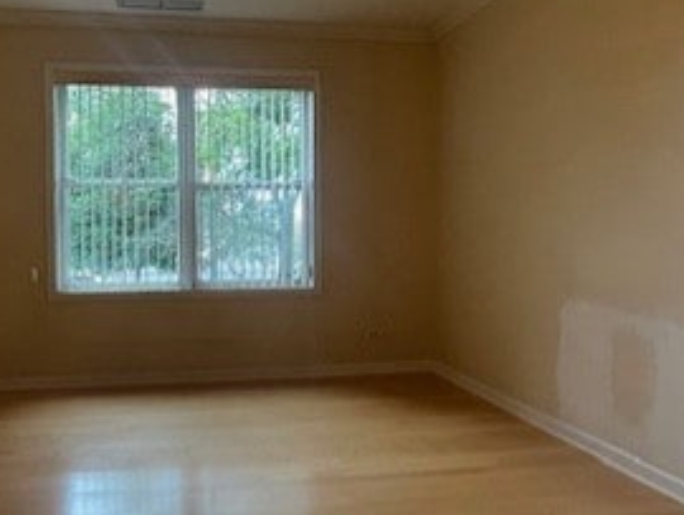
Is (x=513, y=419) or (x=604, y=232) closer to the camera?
(x=604, y=232)

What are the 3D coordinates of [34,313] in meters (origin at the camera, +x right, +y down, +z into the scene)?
(-2.33, 0.42, 4.99)

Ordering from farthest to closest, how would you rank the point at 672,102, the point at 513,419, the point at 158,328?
the point at 158,328 → the point at 513,419 → the point at 672,102

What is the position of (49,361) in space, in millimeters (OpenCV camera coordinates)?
(-2232, 783, 5041)

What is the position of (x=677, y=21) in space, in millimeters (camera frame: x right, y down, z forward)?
(1430, -1024, 3168)

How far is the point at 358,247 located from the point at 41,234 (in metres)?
2.46

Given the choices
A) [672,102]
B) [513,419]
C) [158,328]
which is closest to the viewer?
[672,102]

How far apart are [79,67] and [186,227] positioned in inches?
56.7

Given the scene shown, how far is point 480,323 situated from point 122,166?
9.62 feet

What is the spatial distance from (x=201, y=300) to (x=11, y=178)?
1.69 metres

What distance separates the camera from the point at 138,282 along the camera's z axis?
529cm

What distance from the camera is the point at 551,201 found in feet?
13.7

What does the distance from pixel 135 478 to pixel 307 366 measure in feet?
7.96

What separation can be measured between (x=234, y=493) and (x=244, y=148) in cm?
310

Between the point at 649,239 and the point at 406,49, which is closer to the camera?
the point at 649,239

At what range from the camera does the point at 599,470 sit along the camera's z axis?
354 cm

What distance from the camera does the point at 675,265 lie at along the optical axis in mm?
3204

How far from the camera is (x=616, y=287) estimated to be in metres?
3.59

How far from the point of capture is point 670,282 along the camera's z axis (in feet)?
10.6

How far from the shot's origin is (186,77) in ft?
17.3

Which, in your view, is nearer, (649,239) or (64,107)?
(649,239)

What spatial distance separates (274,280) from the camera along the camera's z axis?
18.3 feet

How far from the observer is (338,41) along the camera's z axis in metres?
5.56
